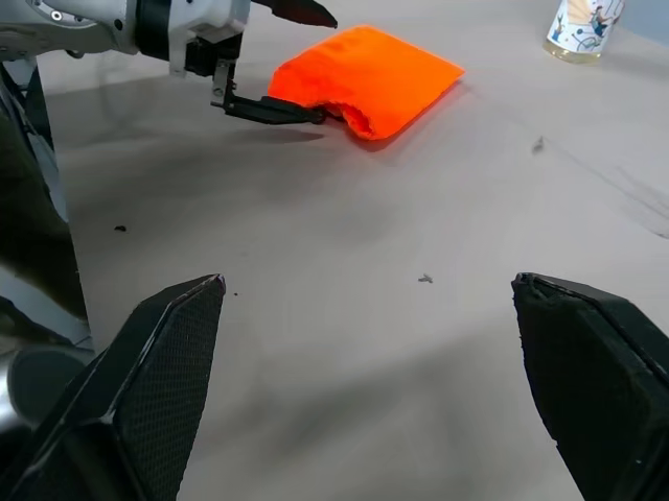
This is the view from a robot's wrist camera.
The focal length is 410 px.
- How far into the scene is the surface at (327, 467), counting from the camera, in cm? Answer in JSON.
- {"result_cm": 16.5}
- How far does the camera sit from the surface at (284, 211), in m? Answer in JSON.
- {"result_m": 0.279}
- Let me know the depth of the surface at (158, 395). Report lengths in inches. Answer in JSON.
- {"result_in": 2.6}
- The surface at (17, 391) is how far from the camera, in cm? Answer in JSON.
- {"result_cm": 25.8}
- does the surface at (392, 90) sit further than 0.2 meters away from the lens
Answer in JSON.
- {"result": true}
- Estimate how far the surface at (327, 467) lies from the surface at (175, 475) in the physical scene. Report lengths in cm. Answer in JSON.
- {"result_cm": 10.9}
